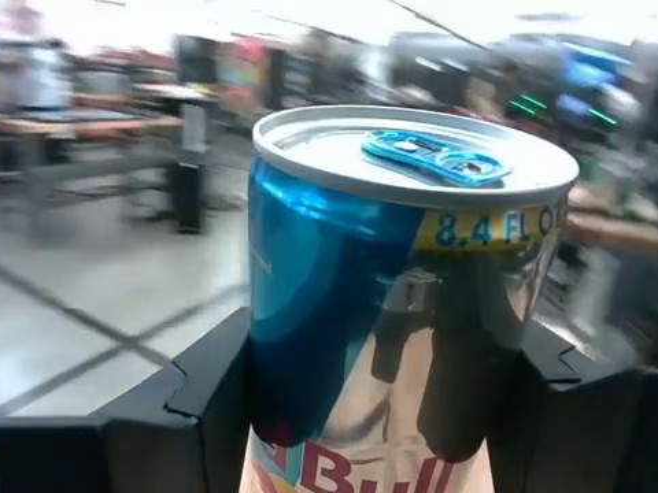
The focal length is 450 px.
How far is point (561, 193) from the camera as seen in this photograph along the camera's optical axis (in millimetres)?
67

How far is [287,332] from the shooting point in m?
0.073

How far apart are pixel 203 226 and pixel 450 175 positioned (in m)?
3.521

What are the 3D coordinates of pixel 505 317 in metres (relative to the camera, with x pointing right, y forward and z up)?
(0.027, 0.070, -0.011)

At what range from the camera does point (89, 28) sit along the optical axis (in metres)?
3.605

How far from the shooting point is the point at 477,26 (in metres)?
4.796

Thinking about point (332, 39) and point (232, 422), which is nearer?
point (232, 422)

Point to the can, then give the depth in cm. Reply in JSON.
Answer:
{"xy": [406, 274], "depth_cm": 6.4}

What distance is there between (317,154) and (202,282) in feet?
8.873

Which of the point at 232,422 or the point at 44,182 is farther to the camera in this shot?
the point at 44,182

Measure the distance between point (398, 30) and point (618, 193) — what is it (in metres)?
3.963

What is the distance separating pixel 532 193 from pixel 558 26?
217.62 inches

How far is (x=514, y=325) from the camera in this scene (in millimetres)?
72

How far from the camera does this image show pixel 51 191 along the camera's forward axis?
119.34 inches

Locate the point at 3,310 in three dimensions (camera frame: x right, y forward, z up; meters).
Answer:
(-1.646, 2.113, -0.323)

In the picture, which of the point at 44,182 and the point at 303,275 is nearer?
the point at 303,275

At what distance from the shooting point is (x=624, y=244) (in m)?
1.399

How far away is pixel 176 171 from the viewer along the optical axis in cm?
327.9
